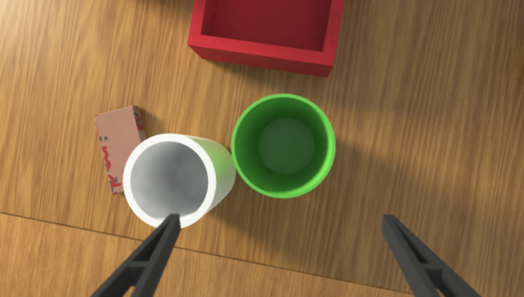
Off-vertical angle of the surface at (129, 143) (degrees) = 90
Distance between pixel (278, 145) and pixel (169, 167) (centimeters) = 7.5
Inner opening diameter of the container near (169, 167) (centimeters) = 4.2
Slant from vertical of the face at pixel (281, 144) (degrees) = 90
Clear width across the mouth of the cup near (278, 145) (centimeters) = 4.7
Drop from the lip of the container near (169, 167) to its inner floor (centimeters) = 6.3
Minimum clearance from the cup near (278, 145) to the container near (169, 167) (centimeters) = 1.2
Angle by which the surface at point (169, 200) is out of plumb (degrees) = 1
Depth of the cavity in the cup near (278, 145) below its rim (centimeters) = 6.4
